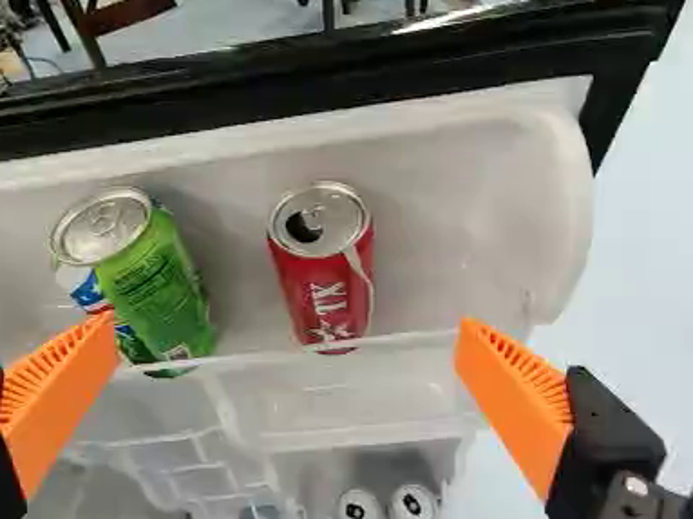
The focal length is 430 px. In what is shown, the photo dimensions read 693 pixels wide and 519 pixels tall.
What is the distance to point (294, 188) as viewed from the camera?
0.23 metres

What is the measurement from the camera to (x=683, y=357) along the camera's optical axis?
37.26 inches

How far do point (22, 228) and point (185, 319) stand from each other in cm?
11.4

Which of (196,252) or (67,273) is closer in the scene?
(67,273)

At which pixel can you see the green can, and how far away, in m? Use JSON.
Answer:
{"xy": [156, 293], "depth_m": 0.213}

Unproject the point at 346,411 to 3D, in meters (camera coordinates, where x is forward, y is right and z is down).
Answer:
(0.408, -0.002, 0.137)

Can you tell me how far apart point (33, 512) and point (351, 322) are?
60.2 centimetres

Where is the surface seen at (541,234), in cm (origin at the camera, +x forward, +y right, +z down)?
(22.7, 9.5, -1.3)

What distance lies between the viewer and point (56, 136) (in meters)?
0.20

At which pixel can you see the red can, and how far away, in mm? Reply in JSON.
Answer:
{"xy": [332, 293], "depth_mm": 227}

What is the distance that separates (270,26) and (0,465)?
234.5 centimetres

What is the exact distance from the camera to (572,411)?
13.4 centimetres

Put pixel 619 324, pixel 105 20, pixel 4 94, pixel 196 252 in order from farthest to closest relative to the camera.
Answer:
1. pixel 105 20
2. pixel 619 324
3. pixel 196 252
4. pixel 4 94

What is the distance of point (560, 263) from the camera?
0.710 feet

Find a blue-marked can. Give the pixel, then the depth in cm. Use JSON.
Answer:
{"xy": [84, 290], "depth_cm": 19.4}

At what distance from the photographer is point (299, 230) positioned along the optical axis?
0.23 m

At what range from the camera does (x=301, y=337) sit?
27.4cm

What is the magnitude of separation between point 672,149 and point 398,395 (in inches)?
53.00

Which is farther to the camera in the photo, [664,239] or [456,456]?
[664,239]

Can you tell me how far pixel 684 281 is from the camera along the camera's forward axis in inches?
41.54
